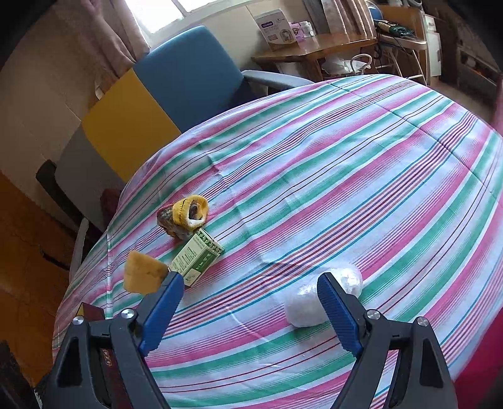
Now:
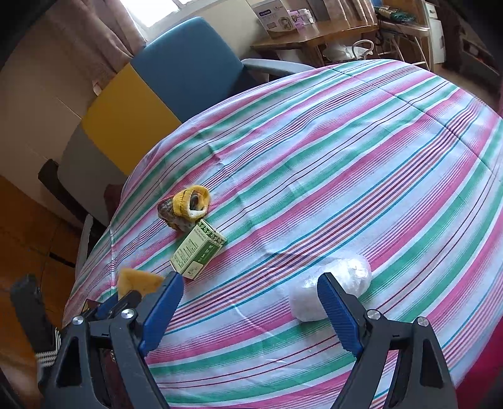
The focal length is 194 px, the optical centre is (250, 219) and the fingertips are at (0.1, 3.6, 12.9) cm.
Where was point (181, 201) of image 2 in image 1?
[180, 210]
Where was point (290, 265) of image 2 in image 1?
[285, 274]
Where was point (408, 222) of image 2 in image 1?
[399, 233]
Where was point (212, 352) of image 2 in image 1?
[208, 357]
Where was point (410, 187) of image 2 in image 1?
[401, 200]
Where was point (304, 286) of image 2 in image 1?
[299, 293]
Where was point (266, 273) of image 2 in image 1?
[261, 281]
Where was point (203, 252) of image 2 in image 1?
[201, 260]
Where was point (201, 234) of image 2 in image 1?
[200, 242]
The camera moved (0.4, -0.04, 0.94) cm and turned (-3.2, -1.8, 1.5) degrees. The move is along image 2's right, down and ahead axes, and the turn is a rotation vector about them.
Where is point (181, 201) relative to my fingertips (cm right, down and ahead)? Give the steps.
Match in image 1: (180, 210)
Lens distortion: small
Without the rotation = (180, 210) rotated by (3.2, 1.8, -1.5) degrees = (186, 201)
Parallax in x = 186 - 181 = 5 px, too small to triangulate
Depth ≈ 25.7 cm
Right of the camera ≈ -9.5 cm
Down from the camera ≈ -2.5 cm
From the fingertips = (right, down, depth) - fingertips = (-9.5, -2.5, 25.7) - (0.1, 3.6, 12.9) = (-9.6, -6.1, 12.8) cm
Between the fingers? no
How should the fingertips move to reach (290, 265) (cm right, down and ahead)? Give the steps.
Match in image 1: (285, 274)
Lens distortion: small
Without the rotation = (285, 274) rotated by (3.2, 1.8, -1.5) degrees = (292, 262)
Parallax in y = 262 - 265 = -3 px, too small to triangulate
Depth ≈ 18.8 cm
Right of the camera ≈ 4.0 cm
Down from the camera ≈ 4.6 cm
From the fingertips = (right, down, depth) - fingertips = (4.0, 4.6, 18.8) - (0.1, 3.6, 12.9) = (3.9, 1.0, 5.9) cm
Between the fingers? no
